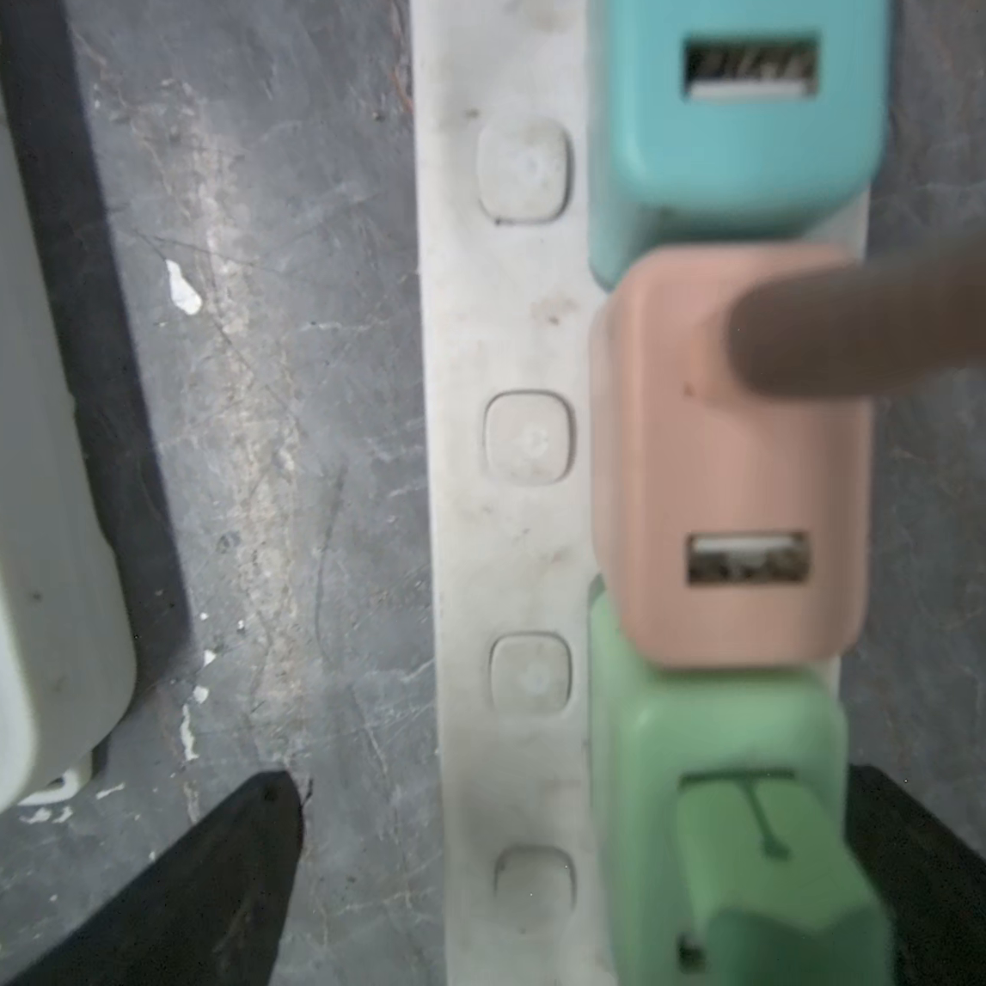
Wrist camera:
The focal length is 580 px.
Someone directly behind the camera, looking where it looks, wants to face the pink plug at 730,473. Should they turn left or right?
Right.
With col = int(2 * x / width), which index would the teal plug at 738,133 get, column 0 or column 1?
Column 1.
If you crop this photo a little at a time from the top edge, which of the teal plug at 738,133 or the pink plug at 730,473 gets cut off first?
The teal plug.
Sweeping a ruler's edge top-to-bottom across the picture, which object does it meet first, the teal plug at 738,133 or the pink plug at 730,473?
The teal plug.
